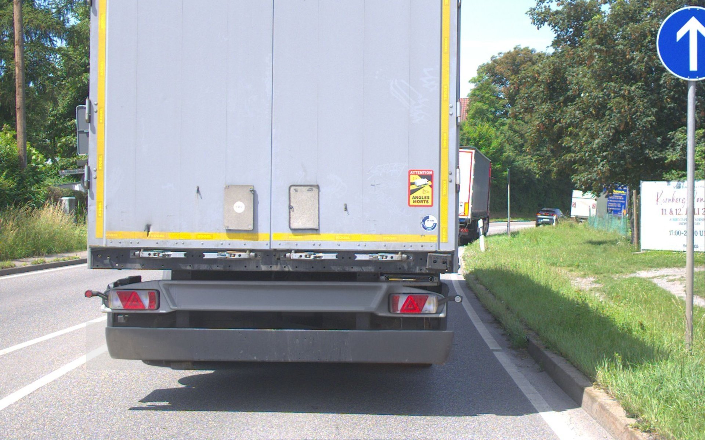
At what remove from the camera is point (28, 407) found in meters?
9.01

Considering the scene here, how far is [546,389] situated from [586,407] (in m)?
0.96

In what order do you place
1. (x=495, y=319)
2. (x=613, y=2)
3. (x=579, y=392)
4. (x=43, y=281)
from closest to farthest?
(x=579, y=392)
(x=495, y=319)
(x=43, y=281)
(x=613, y=2)

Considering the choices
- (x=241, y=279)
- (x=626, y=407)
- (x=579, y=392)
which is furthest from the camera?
(x=241, y=279)

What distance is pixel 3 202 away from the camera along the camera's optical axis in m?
30.2

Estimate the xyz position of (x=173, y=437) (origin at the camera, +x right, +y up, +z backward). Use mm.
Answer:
(-1130, -1407, -8035)

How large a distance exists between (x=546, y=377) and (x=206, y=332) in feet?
10.7

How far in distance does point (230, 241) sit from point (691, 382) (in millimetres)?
3271

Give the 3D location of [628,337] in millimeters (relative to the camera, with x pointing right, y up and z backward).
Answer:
(2490, -1088, -11249)

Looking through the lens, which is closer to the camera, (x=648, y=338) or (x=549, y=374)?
(x=549, y=374)

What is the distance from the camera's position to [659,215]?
3251 cm

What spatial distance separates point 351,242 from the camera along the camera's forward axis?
8489 mm

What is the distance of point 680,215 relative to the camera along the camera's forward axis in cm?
3192

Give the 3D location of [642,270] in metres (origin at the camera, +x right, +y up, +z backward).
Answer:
(6.40, -1.20, -27.59)

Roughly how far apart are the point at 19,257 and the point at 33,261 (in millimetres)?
1246

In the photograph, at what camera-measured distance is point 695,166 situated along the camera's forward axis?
3514cm

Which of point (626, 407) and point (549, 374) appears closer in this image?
point (626, 407)

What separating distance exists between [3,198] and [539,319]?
20.2 metres

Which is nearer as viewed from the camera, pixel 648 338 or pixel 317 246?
pixel 317 246

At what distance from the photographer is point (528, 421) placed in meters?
8.77

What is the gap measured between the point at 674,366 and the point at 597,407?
96 cm

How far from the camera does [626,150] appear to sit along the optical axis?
35008mm

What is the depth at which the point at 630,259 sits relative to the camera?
3161 centimetres
